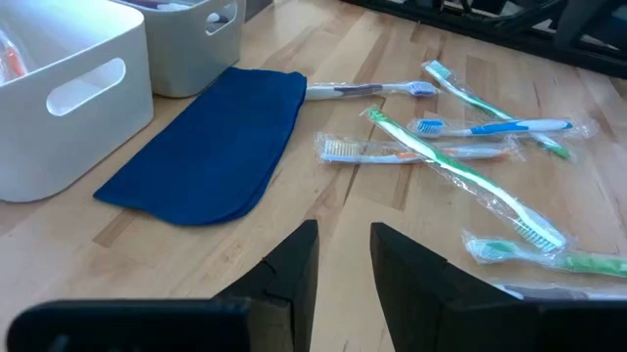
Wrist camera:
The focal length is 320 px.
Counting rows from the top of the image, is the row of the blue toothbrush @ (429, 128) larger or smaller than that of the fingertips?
smaller

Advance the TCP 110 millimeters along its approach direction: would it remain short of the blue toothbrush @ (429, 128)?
yes

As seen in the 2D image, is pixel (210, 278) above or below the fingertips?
below

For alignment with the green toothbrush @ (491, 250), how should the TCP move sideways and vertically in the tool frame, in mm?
104 right and 59 down

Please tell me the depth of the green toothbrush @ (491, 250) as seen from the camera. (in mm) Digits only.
206

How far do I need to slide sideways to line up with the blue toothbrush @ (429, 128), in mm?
99 right

